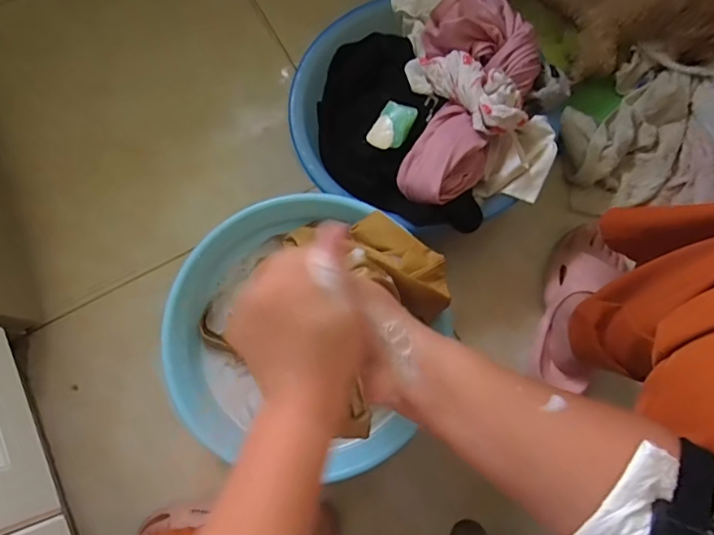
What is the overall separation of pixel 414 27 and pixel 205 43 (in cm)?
37.3

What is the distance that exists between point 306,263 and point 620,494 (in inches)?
8.33

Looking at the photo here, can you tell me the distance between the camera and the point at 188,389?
0.566 meters

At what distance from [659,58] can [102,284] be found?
94.9cm

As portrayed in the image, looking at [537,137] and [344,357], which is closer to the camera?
[344,357]

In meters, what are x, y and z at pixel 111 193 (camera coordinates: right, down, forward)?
(-0.399, -0.121, 0.758)

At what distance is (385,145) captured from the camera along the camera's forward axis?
0.615 metres

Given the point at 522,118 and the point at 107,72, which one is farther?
the point at 107,72

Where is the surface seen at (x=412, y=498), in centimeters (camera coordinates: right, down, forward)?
(7.4, 30.6, 62.2)

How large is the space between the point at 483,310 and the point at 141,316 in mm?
540

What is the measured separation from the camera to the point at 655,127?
2.381 ft

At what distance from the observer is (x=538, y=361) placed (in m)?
0.640

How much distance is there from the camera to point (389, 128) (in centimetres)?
61.7

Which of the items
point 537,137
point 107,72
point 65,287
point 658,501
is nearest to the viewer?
point 658,501

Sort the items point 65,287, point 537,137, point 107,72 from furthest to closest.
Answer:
1. point 107,72
2. point 65,287
3. point 537,137

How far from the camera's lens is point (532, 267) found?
2.484 feet

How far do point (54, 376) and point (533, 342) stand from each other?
2.247 feet

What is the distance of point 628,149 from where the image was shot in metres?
0.739

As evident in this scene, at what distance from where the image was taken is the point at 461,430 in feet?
0.932

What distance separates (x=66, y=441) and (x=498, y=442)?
64.4 centimetres

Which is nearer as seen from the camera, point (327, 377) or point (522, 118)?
point (327, 377)

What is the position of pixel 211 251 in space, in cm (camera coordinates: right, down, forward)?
(-18.6, -2.0, 59.4)

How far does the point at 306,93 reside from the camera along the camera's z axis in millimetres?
660
